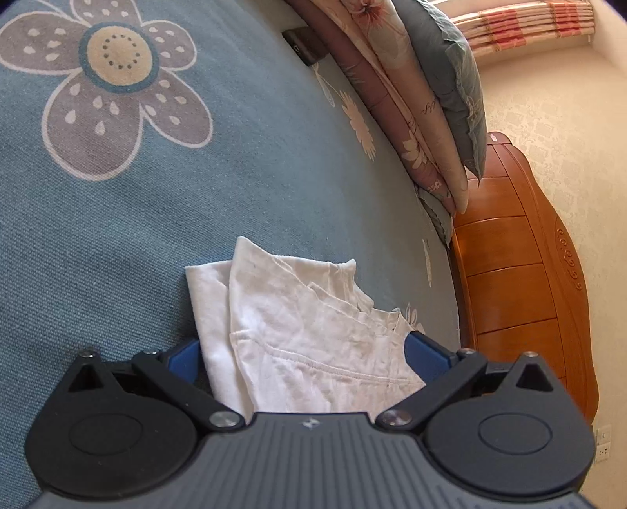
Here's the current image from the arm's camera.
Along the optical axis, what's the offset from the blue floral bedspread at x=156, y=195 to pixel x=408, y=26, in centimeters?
36.2
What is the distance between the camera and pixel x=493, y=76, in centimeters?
160.9
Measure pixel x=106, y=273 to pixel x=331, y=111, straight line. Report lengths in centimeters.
39.3
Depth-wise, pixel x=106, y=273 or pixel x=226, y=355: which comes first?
pixel x=106, y=273
